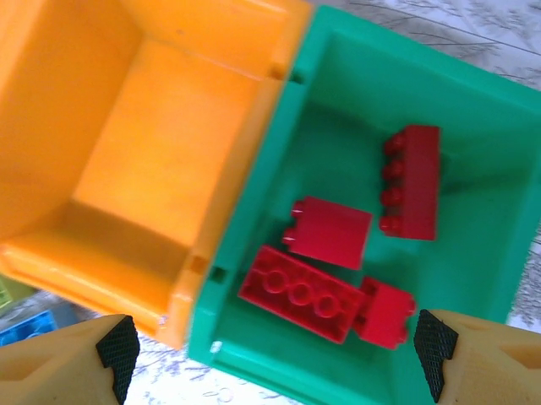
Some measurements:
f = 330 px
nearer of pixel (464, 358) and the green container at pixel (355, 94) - pixel (464, 358)
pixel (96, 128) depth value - 209 mm
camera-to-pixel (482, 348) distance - 67 mm
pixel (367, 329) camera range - 176 mm
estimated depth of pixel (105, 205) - 212 mm
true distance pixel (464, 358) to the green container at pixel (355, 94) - 147 mm
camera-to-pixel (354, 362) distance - 187 mm
